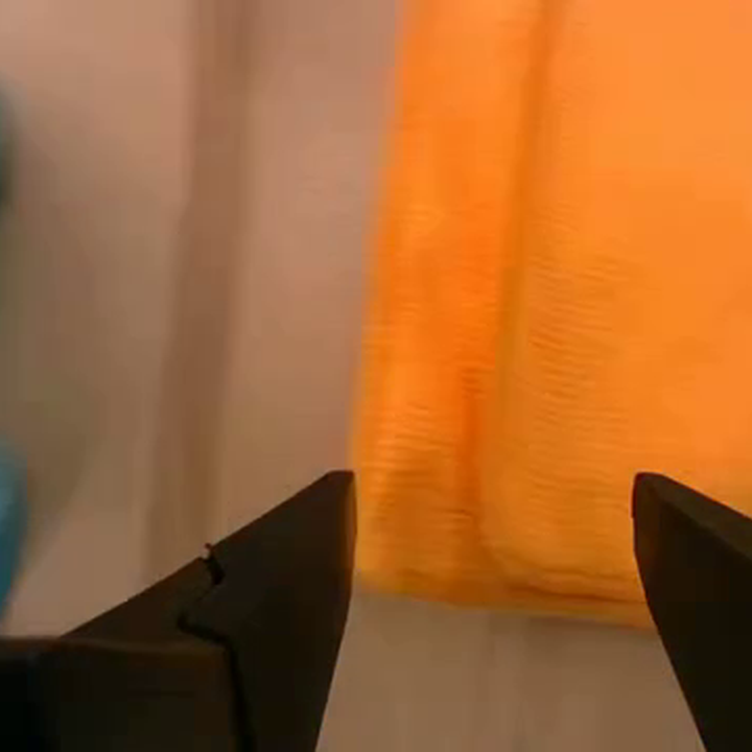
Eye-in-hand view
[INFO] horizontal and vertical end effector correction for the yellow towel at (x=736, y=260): Right: 53 mm, up: 31 mm
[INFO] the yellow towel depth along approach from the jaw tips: 46 mm
